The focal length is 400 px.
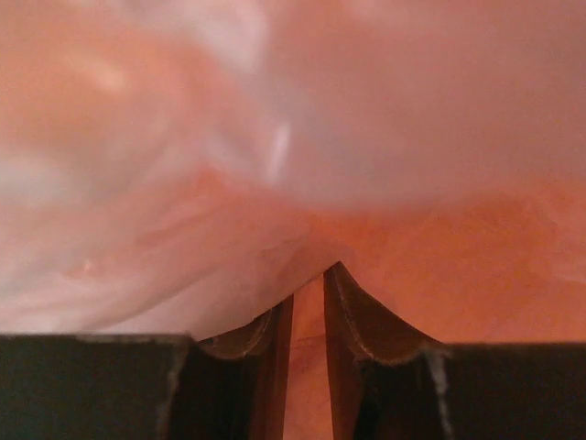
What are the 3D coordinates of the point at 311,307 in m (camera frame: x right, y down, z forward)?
(0.007, 0.033, 0.147)

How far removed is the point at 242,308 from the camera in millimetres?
95

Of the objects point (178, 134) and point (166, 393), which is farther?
point (178, 134)

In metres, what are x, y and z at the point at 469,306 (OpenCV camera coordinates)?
(0.069, 0.034, 0.151)

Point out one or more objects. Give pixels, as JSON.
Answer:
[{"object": "film", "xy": [194, 183]}]

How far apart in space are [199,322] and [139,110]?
0.106 meters

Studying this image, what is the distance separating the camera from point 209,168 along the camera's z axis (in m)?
0.182

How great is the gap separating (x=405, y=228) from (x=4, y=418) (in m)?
0.151

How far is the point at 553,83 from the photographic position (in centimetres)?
18.0

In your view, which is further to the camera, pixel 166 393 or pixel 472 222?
pixel 472 222

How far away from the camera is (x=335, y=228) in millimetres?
168

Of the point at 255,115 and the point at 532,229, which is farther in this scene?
the point at 255,115

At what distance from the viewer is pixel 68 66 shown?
0.197 m

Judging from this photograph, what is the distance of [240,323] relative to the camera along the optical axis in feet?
0.283

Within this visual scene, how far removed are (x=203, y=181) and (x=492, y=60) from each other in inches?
5.80

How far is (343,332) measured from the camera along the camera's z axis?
0.082 meters

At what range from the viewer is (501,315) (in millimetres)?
149
